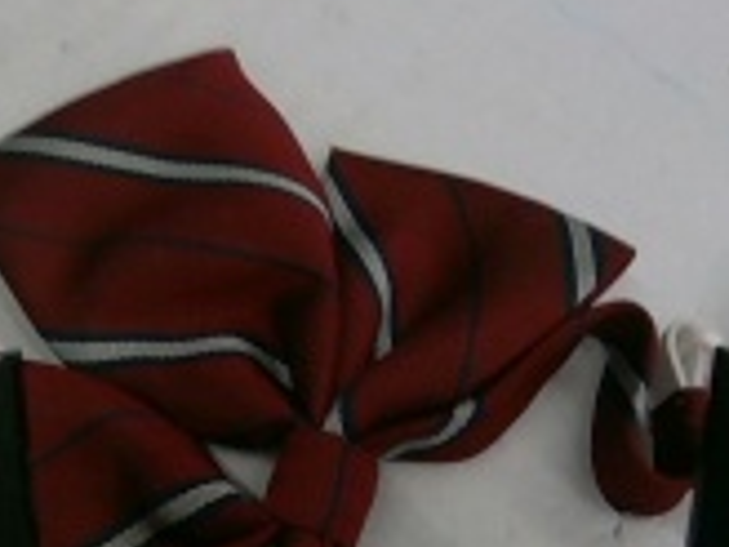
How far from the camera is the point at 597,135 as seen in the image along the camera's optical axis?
0.195m

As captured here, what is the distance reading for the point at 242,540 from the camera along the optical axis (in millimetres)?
138

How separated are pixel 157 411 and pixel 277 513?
0.029 metres

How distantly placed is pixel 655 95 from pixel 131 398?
119 mm

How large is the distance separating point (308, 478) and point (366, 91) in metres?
0.086

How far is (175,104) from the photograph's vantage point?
0.593 ft

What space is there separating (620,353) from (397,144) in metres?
0.058

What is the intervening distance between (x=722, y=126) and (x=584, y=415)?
68 mm

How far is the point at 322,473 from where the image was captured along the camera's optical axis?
5.60 inches

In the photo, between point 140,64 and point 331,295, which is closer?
point 331,295

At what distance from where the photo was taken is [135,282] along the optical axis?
16.1cm

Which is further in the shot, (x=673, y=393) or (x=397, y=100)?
(x=397, y=100)

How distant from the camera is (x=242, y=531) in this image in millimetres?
139

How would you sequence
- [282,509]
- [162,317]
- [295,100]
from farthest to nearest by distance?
[295,100]
[162,317]
[282,509]

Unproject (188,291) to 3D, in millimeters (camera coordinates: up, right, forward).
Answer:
(-3, -30, 160)

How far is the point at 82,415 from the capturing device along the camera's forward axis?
14.9 cm

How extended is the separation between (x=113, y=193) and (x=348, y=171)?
4.3 cm

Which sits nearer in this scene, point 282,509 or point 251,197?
point 282,509

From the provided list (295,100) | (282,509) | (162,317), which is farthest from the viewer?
(295,100)

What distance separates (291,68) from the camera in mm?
199

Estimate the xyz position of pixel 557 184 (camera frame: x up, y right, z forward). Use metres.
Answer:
(0.016, 0.036, 0.190)

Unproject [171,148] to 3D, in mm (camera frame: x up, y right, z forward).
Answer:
(22, -35, 175)

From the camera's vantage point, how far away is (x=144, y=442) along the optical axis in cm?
14.7
